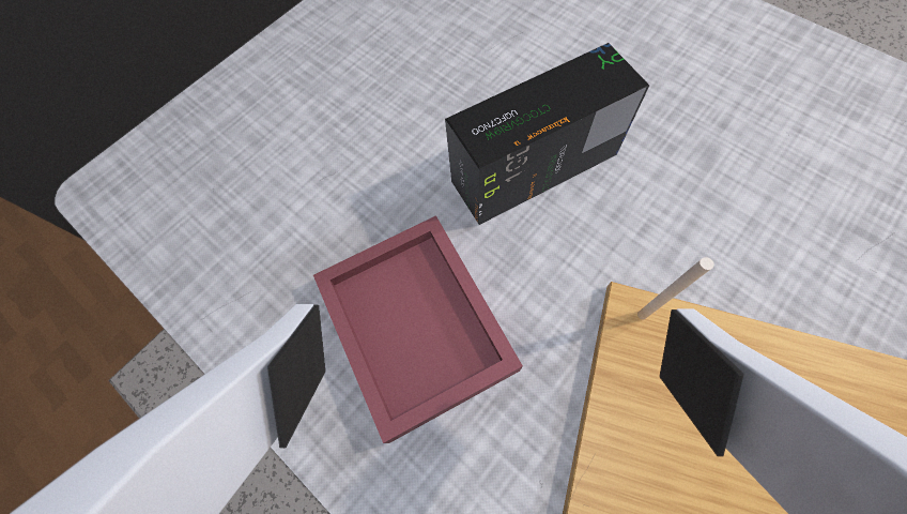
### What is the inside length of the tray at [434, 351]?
about 7.4 centimeters

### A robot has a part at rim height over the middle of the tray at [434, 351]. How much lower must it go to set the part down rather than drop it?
about 0.8 centimeters

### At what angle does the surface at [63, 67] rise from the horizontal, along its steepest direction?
about 90°

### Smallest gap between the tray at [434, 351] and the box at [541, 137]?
about 2.0 centimeters

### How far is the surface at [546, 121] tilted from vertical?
about 90°

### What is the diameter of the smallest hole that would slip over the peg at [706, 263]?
about 0.5 centimeters

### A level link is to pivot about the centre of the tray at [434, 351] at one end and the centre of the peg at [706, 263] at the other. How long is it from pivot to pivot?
about 11.0 centimeters

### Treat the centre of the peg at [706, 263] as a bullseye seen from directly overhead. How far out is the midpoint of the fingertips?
about 7.9 centimeters

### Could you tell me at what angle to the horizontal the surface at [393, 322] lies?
about 0°

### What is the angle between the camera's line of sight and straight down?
about 23°

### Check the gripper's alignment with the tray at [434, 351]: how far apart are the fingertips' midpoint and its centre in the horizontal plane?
about 4.4 centimeters

